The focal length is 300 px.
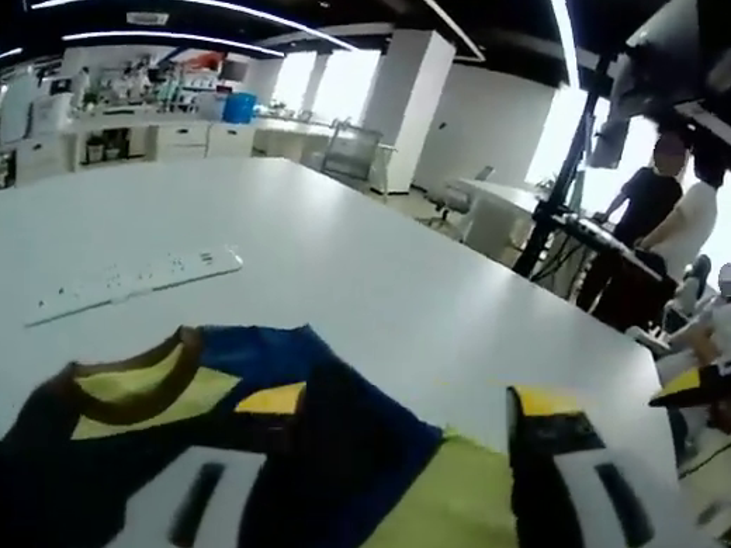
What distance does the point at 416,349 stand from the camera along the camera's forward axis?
285mm

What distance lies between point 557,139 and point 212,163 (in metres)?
4.57

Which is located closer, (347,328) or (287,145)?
(347,328)

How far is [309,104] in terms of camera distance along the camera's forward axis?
5.11 metres

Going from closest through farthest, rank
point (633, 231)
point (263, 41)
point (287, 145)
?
point (633, 231) → point (287, 145) → point (263, 41)

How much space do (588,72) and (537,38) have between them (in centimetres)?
81.9

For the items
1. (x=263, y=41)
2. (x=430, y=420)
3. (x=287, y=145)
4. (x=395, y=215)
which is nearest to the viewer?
(x=430, y=420)

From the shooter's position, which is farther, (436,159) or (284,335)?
(436,159)

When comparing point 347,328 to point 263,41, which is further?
point 263,41

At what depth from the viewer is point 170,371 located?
0.18 meters

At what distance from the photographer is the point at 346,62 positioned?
4.54 metres

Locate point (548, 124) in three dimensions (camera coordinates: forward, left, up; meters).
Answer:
(3.434, -2.690, 2.292)

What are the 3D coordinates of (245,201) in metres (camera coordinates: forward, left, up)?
(0.519, 0.230, 0.133)

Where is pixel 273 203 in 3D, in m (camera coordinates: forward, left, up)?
(0.544, 0.180, 0.134)

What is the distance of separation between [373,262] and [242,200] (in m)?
0.29

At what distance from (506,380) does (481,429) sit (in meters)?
0.08

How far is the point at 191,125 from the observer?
5.331 feet

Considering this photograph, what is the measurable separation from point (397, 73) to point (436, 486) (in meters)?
4.42

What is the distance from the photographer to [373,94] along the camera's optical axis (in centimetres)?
377.8

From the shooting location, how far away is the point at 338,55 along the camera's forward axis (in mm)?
4604

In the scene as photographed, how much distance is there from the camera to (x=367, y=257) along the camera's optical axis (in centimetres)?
43.8

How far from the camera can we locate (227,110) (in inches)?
75.59

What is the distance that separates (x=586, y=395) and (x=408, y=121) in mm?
4065
